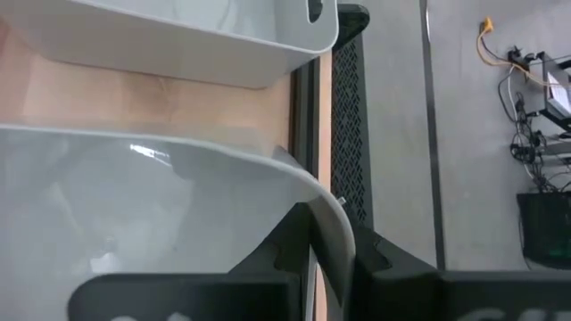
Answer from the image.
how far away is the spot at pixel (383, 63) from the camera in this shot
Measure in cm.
Roughly 168.0 centimeters from the viewpoint.

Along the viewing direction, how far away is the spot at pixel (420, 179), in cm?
Approximately 164.4 centimeters.

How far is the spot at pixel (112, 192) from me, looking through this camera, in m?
Depth: 0.183 meters.

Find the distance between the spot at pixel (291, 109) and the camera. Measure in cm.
Roughly 26.6 centimeters.

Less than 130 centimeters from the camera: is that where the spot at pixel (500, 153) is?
No.

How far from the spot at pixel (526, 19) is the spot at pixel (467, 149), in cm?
Roughly 179.2 centimeters.

